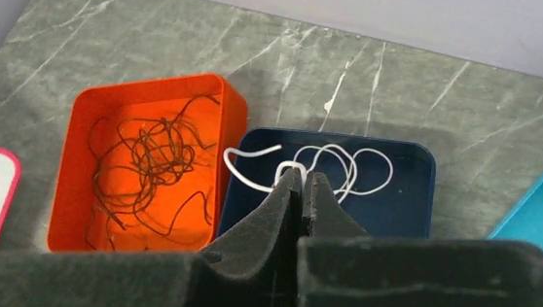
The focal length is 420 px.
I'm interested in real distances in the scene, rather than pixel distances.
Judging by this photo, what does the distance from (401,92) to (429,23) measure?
76mm

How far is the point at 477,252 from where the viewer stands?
3.2 centimetres

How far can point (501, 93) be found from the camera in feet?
1.290

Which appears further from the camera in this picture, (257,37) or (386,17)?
(257,37)

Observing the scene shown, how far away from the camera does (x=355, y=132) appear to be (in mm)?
435

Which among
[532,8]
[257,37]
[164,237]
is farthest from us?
[257,37]

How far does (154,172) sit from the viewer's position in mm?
497

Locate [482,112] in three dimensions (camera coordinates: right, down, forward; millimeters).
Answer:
(210, -41, 395)

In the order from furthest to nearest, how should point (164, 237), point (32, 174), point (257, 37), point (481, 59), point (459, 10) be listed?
1. point (32, 174)
2. point (257, 37)
3. point (164, 237)
4. point (481, 59)
5. point (459, 10)

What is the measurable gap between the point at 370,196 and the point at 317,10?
213 millimetres

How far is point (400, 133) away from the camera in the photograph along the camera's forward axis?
1.372 feet

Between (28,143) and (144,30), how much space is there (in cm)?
20.5

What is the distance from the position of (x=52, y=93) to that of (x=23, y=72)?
2.72 inches

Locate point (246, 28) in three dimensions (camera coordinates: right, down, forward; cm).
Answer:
(-2.9, -15.3, 51.6)

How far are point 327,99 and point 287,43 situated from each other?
90 mm

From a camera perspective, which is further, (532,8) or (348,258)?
(532,8)

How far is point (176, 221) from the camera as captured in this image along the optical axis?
0.472 metres

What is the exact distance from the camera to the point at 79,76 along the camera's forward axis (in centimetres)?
58.3

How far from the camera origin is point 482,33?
0.369 metres

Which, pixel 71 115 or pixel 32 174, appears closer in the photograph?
pixel 71 115

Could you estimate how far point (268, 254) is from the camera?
0.257 ft

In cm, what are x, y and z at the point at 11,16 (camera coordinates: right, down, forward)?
(-38.8, -20.8, 67.1)

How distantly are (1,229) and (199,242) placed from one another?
0.265m
